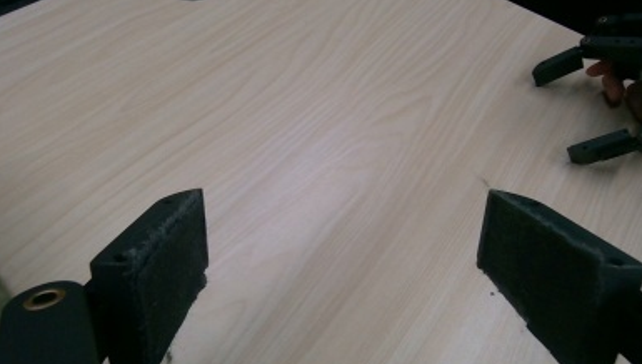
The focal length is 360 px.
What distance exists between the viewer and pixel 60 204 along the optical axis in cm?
24.4

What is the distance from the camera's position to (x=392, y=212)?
26.6 cm

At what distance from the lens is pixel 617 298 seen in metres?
0.063

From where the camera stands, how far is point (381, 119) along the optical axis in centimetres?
31.6

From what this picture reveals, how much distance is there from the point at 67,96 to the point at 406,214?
0.292 meters

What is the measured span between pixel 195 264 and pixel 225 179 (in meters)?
0.187

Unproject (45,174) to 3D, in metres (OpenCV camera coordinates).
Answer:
(-0.199, -0.005, 0.255)

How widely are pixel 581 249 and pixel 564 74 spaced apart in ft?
1.169

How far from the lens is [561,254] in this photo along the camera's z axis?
7.1 cm

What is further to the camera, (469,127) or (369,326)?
(469,127)

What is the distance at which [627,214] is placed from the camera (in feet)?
0.948

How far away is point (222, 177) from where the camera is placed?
0.268m

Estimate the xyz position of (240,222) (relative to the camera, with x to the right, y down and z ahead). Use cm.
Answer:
(-5.6, 2.8, 25.0)

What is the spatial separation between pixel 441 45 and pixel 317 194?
0.227 m

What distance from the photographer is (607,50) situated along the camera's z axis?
318 millimetres

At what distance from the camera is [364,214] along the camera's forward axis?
0.263 m

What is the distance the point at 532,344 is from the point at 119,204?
11.31 inches

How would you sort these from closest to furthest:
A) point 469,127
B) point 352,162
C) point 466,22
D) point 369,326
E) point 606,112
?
point 369,326, point 352,162, point 469,127, point 606,112, point 466,22

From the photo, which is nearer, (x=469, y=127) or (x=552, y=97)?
(x=469, y=127)

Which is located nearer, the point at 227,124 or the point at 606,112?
the point at 227,124

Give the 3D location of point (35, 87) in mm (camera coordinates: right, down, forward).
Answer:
(-241, -80, 298)

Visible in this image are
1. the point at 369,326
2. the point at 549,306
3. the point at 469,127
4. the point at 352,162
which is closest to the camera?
the point at 549,306

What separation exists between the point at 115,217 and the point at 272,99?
0.511 feet
